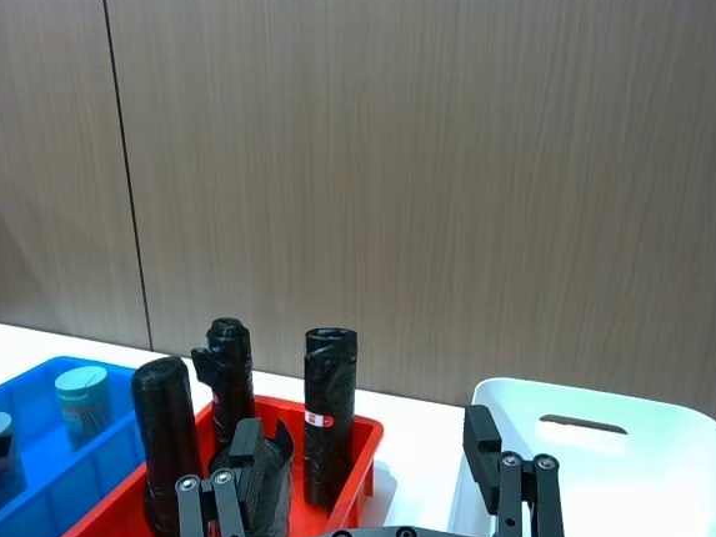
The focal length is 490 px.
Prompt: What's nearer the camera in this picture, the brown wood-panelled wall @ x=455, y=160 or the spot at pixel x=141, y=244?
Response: That's the brown wood-panelled wall @ x=455, y=160.

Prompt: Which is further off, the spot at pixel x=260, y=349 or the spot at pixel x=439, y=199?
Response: The farther one is the spot at pixel x=260, y=349.

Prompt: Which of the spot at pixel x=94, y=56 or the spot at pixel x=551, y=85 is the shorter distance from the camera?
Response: Pretty sure it's the spot at pixel x=551, y=85.

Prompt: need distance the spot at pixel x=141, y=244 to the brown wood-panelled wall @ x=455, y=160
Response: roughly 445 millimetres

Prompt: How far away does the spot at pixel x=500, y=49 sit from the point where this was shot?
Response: About 486 millimetres from the camera.

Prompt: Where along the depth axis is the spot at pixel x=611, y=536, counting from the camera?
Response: Looks like 416 millimetres.

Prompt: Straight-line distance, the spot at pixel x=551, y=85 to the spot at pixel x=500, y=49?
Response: Somewhere around 62 millimetres.

